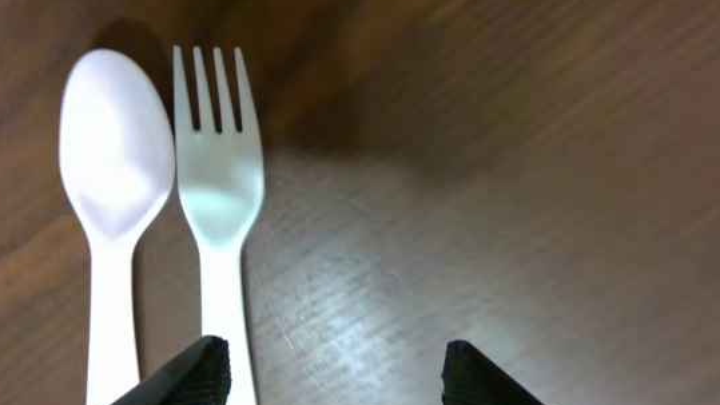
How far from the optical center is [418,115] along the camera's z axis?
13.0 centimetres

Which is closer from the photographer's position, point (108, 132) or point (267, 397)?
point (108, 132)

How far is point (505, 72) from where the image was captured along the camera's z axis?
128 millimetres

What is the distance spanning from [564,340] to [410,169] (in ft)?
0.271

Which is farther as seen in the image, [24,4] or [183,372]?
[24,4]

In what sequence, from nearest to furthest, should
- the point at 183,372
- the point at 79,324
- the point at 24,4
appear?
the point at 183,372 < the point at 24,4 < the point at 79,324

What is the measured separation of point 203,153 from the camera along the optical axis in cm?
12.8

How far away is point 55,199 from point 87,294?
0.110 ft

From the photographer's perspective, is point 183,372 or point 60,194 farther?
point 60,194

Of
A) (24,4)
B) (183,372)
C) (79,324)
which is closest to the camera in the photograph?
(183,372)

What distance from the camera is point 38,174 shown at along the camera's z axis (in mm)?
128

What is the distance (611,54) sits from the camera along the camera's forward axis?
128mm

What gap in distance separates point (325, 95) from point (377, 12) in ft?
0.087

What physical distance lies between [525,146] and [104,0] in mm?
128

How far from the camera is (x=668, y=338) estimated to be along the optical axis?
0.155 m

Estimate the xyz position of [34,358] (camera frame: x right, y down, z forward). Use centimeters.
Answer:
(-11.6, 5.6, 14.5)

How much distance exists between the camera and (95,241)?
0.439ft

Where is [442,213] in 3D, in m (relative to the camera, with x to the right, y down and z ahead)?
(0.026, 0.003, 0.138)

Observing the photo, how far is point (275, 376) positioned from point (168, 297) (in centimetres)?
4.7

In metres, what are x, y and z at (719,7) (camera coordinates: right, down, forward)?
(0.099, -0.054, 0.126)

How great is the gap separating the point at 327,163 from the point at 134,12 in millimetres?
69

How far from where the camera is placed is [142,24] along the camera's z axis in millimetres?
119

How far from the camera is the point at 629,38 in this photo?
0.127m
